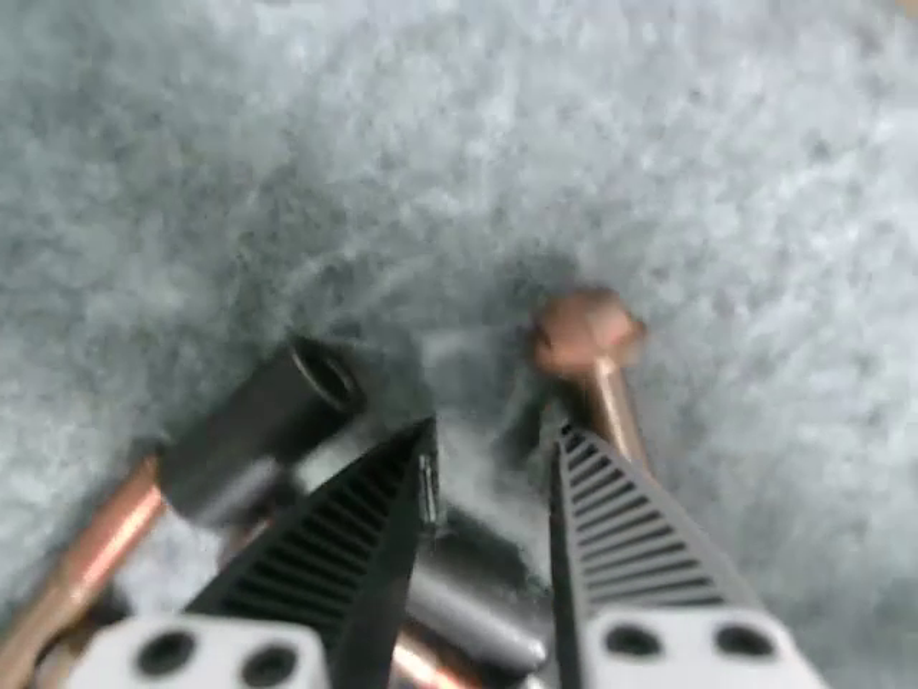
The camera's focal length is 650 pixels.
Prompt: Compute the depth of the copper bolt at (588, 335) in camera coordinates.
Response: 109 millimetres.

Prompt: Is the black sleeve at (260, 422) small enough across to fit a 40 millimetres opening?
Response: Yes.

Prompt: How long would the black sleeve at (260, 422) be if I held it up to a ruler?
Response: 38 millimetres.

